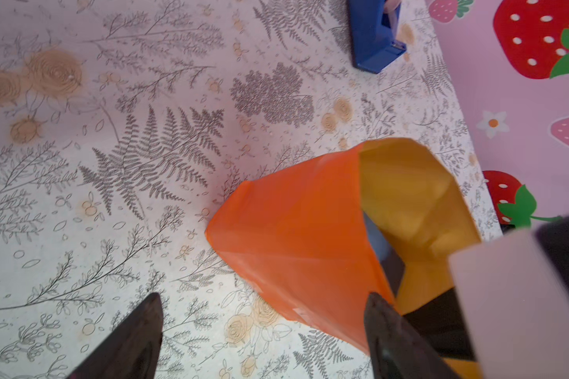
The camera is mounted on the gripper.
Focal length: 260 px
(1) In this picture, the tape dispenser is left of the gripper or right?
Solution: right
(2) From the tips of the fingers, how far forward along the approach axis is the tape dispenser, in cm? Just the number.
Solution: 39.9
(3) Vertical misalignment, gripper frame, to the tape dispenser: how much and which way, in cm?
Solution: 8.2 up
